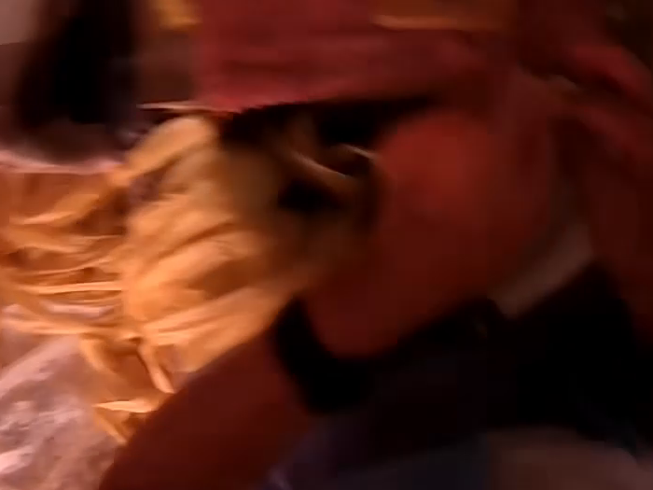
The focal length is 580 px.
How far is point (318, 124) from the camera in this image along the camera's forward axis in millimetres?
435

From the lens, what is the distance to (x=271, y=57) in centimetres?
37.0

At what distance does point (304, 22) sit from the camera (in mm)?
366

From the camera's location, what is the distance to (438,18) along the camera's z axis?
13.88 inches

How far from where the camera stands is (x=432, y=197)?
25.8 cm

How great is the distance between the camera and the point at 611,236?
261 millimetres

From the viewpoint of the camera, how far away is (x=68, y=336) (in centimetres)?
64.7

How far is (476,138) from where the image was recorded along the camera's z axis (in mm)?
252
